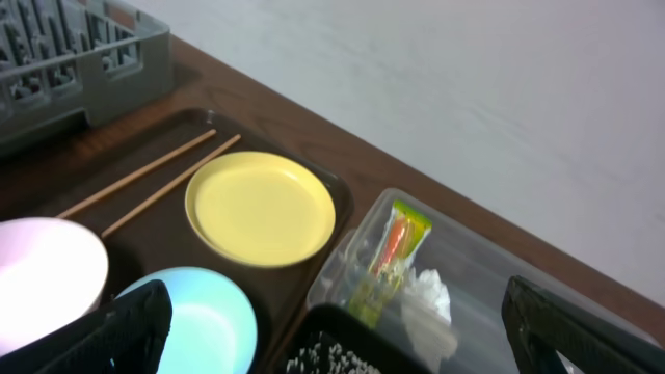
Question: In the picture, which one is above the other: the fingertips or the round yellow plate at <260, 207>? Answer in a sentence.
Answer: The round yellow plate at <260, 207> appears above the fingertips in the picture.

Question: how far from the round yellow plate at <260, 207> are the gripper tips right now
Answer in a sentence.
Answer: The round yellow plate at <260, 207> lies roughly 0.350 metres from the fingertips.

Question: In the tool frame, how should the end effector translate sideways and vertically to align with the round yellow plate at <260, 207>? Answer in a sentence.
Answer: The in-plane displacement from the gripper axis to the round yellow plate at <260, 207> amounts to 0.091 metres left and 0.134 metres down.

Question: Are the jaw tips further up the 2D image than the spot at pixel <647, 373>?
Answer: Yes.

